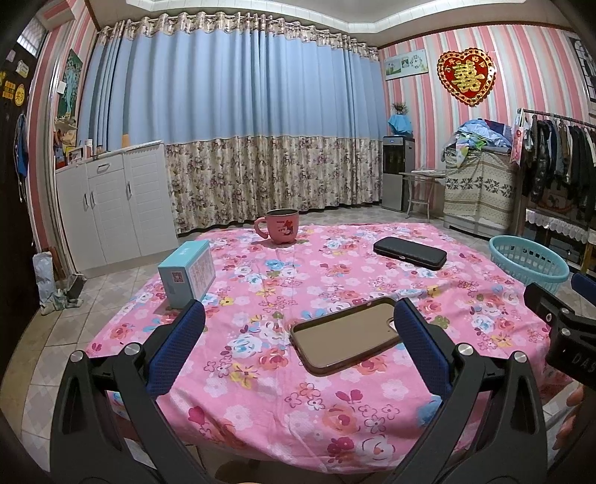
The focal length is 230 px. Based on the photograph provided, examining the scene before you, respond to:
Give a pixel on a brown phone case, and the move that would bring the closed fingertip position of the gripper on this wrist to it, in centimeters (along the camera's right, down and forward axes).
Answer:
(345,334), offset (5.3, 7.6, 11.0)

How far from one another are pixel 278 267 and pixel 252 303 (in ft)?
0.404

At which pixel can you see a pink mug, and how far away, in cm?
(280,231), 52.4 cm

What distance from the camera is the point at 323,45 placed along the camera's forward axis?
2258mm

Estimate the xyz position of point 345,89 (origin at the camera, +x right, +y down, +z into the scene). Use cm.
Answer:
(64.0, -197.4, 258.6)

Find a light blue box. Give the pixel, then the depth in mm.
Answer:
(187, 273), 281 mm

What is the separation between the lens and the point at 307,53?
2214 mm

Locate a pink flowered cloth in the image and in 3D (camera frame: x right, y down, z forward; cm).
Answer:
(283, 376), at (-1.4, 13.2, 18.9)

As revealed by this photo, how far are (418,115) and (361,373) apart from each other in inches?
131.58

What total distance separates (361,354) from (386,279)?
0.184 meters

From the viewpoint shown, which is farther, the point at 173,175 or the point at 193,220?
the point at 193,220

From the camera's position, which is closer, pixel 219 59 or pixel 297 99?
pixel 219 59

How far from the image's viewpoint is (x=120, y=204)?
130.8 cm

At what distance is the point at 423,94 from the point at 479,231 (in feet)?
6.379

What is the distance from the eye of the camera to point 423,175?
7.666 feet

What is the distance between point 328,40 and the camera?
2255 mm

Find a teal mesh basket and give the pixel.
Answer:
(529,262)

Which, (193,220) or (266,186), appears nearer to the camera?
(193,220)

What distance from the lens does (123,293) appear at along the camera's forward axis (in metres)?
1.121

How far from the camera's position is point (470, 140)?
1.633 meters

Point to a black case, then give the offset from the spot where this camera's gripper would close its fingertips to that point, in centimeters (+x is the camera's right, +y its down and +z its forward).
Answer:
(410, 252), offset (22.5, -0.3, 29.3)

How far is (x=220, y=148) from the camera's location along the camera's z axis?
2138 millimetres

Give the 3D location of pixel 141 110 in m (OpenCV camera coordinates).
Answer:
(-1.493, -1.201, 1.566)
